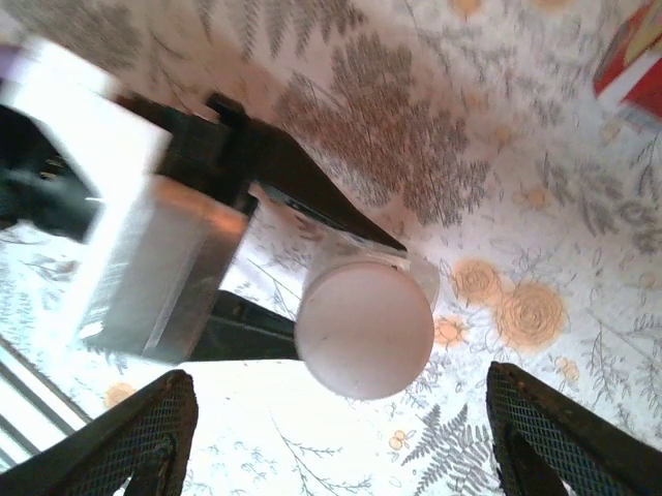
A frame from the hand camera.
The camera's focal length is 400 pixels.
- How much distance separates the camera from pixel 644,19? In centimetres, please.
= 21.8
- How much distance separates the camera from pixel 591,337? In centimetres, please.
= 26.2
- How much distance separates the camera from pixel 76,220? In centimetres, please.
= 15.7
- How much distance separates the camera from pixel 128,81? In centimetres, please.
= 28.5
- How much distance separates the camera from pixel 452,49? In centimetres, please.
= 26.6
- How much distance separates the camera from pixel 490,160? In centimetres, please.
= 26.5
